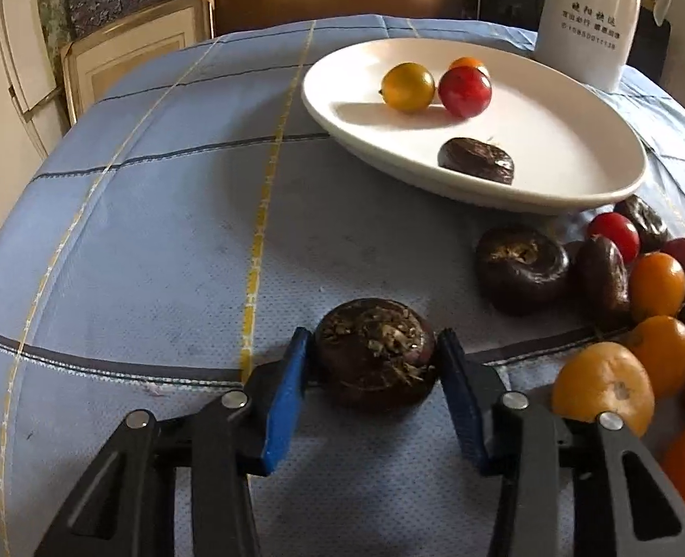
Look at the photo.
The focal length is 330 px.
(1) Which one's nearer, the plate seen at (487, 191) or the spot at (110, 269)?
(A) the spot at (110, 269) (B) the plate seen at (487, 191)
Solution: (B)
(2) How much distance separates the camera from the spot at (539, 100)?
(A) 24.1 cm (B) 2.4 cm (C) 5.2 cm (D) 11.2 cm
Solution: (A)
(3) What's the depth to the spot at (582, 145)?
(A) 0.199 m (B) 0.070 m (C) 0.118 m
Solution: (A)
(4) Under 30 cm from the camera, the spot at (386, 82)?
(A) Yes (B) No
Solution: (A)
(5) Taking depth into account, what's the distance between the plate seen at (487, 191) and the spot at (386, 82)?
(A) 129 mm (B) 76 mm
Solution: (A)
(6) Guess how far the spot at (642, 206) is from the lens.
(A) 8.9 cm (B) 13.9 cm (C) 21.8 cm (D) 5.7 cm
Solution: (B)
